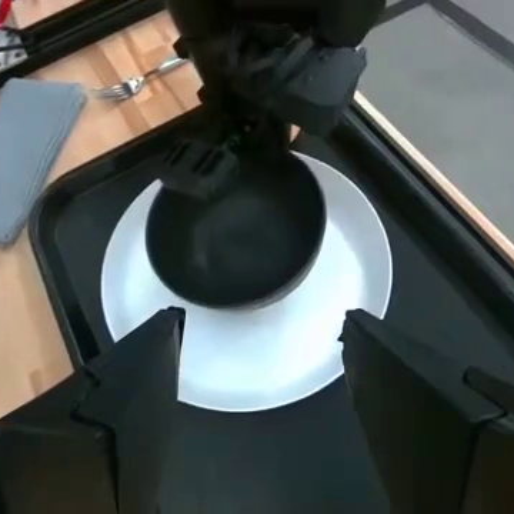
Is the Euclidean distance from the gripper fingertips to the black bowl at column 234, row 243 greater than 53 cm?
=> no
which way should the gripper go, right or left, to give the tray at column 276, row 461 more room?
=> left
If the gripper's fingertips can travel only 20 cm, is the white plate at column 260, row 359 within reach?
=> no
Judging by the image, which way, down or up, should the tray at column 276, row 461 go to reach the black bowl at column 234, row 243?
=> up
Would the gripper's fingertips stop short of the tray at column 276, row 461 on a forward move of 9 cm?
=> yes
